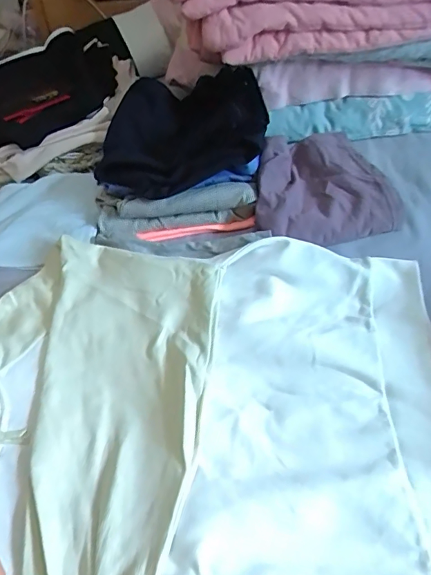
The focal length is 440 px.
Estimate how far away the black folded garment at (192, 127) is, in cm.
64.3
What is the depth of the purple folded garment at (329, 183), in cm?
62.5
